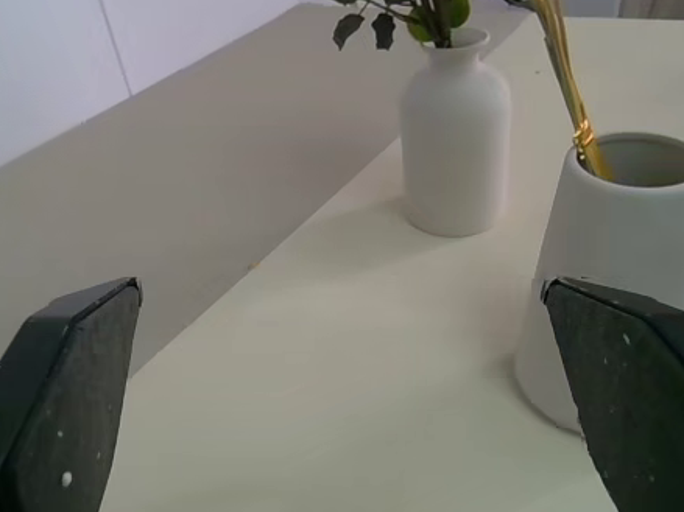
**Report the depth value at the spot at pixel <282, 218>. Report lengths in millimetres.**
~503mm

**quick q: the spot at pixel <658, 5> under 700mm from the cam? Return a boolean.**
false

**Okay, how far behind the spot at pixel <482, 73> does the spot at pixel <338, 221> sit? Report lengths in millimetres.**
~84mm

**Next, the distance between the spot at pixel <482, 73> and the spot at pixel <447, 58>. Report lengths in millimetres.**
~27mm

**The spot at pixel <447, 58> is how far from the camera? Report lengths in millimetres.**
~399mm

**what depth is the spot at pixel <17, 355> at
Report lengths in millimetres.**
~68mm

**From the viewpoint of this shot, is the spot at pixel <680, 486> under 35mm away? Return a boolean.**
false

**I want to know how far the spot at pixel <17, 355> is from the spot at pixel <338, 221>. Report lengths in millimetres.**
~428mm

